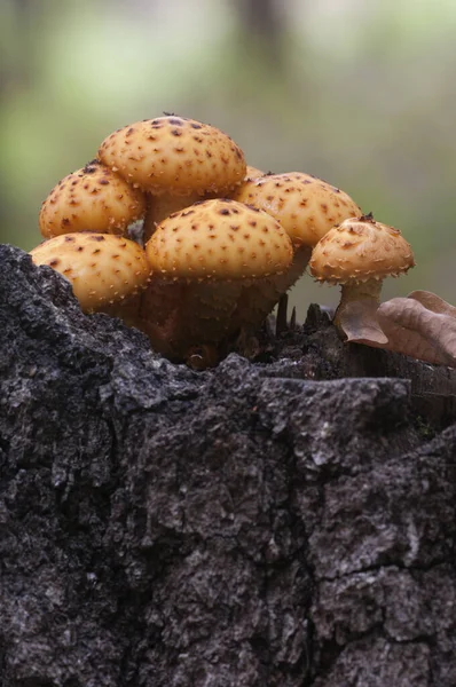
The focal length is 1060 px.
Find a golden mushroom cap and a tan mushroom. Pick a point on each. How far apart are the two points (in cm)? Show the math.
Golden mushroom cap: at (174, 156), depth ≈ 43.1 cm
Tan mushroom: at (209, 271), depth ≈ 40.6 cm
Gap across the image ≈ 5.1 cm
Depth gap = 43.1 − 40.6 = 2.5 cm
Straight-line distance = √(gap across the image² + depth gap²) = √(5.1² + 2.5²) = 5.7 cm
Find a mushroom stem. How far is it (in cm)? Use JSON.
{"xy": [269, 291], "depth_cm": 45.4}
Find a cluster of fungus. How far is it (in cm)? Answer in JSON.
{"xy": [210, 239], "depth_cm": 40.4}
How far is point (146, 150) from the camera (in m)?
0.432
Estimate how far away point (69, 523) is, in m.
0.328
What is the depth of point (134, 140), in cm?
43.5
